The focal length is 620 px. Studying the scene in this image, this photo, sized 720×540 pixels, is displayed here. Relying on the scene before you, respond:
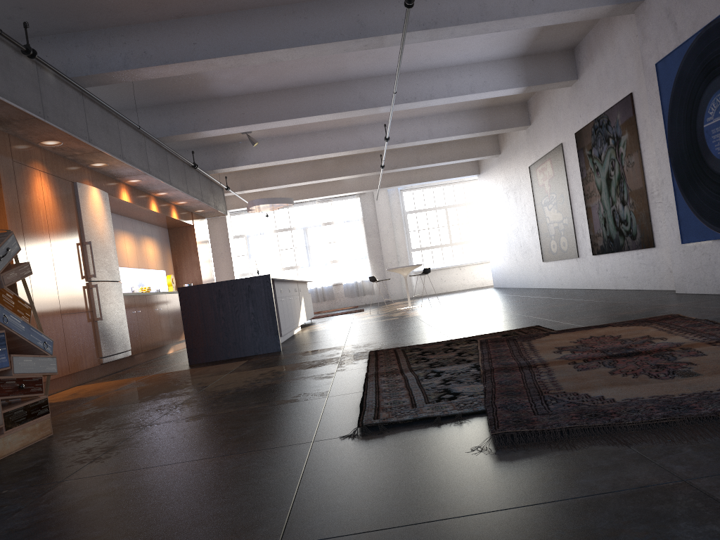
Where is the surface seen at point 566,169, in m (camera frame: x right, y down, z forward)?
(3.28, -2.08, 11.36)

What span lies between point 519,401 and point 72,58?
22.0 feet

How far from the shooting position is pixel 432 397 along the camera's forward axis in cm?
321

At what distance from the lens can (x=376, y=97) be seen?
10.1 meters

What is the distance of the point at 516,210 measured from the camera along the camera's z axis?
50.0 feet

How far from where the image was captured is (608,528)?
4.79 ft

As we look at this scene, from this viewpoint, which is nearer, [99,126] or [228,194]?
[99,126]

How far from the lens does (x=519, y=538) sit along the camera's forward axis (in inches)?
58.2

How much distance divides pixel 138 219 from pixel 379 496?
10.5m

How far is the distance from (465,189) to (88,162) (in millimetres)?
15490

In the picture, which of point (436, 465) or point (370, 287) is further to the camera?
point (370, 287)

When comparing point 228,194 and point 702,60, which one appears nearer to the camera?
point 702,60

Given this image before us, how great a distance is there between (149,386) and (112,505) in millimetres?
3921

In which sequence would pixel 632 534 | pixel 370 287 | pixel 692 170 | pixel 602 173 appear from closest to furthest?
pixel 632 534 → pixel 692 170 → pixel 602 173 → pixel 370 287

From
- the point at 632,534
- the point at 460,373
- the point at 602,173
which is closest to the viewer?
the point at 632,534

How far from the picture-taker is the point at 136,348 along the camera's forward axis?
892 centimetres

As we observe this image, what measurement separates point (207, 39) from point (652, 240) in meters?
6.19

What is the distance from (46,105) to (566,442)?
615 centimetres

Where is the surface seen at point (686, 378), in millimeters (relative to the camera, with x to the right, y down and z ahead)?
(1336, 423, 2771)

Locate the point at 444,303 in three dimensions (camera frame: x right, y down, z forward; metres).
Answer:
(1.27, 0.44, 13.79)

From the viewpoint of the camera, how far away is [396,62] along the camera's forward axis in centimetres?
955

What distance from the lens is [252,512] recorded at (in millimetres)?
1942

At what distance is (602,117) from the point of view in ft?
31.0
